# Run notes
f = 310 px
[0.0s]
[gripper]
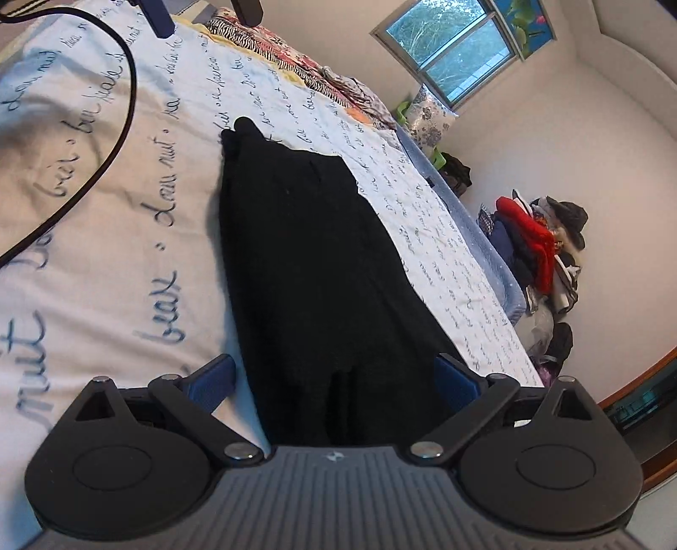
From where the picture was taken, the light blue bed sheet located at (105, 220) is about 0.13m away.
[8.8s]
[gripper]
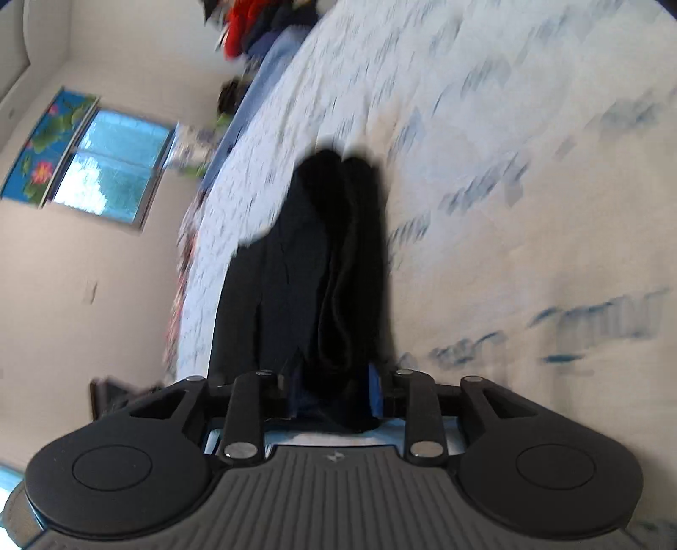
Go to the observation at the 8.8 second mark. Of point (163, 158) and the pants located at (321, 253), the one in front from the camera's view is the pants located at (321, 253).
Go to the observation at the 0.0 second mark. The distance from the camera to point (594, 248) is 1.87m.
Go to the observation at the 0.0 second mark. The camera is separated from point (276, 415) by 0.15m.
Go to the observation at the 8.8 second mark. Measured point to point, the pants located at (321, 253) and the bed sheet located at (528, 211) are 0.11m apart.
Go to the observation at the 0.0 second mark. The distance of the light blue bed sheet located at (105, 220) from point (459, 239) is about 0.79m.
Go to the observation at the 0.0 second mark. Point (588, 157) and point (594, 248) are 0.86m apart.
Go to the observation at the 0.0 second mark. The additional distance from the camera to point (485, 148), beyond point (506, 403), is 2.63m.
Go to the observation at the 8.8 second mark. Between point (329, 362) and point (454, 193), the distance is 0.09m.
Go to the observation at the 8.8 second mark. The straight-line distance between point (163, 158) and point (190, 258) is 1.68m.
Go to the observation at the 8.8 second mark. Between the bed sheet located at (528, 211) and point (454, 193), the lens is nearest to the bed sheet located at (528, 211).
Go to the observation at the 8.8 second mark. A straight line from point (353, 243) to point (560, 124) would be 0.12m long.
